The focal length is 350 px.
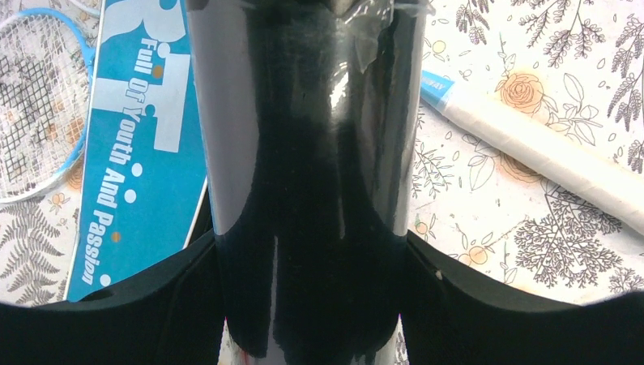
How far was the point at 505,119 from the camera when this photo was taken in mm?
218

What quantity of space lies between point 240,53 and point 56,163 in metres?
0.390

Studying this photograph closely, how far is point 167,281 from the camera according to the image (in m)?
0.083

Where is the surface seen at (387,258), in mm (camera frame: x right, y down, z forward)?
(19, 21, 99)

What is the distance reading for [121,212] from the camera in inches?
11.98

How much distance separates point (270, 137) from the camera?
78 mm

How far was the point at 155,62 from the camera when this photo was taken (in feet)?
0.977

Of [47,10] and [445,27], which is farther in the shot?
[47,10]

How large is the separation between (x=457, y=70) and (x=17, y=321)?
0.869ft

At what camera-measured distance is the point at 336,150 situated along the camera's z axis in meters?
0.080

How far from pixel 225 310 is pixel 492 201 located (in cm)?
19.7

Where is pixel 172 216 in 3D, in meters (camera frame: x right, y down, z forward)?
(-0.125, 0.028, 0.290)

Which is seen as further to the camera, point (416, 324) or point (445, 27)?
point (445, 27)

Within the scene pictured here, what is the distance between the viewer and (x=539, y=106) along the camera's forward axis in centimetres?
23.3

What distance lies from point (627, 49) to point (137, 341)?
29.8 cm

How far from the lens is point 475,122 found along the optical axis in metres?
0.226

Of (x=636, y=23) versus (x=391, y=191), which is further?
(x=636, y=23)

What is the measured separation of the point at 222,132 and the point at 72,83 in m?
0.376

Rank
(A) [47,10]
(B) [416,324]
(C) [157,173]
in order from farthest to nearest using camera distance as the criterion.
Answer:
(A) [47,10], (C) [157,173], (B) [416,324]

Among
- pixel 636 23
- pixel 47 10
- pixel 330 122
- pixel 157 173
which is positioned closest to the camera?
pixel 330 122

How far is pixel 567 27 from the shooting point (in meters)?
0.229

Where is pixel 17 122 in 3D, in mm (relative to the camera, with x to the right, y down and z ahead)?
(-339, -66, 381)

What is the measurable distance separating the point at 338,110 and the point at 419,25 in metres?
0.029
